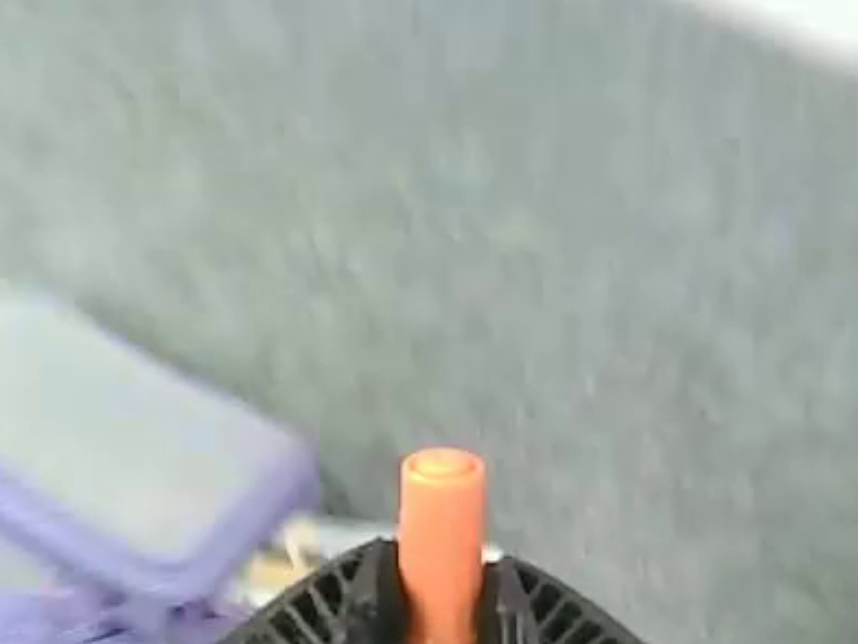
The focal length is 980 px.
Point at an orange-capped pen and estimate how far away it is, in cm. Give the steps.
Position in the image: (441, 518)
Opposite edges: (399, 562), (482, 562)
Size in pixels = 482 − 399 = 83 px
Physical size ≈ 1.1 cm
Depth = focal length × physical size ÷ size in pixels = 980 × 1.1 ÷ 83 = 13.0 cm
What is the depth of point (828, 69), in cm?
47.1
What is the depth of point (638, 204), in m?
0.430
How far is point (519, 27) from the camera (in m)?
0.460
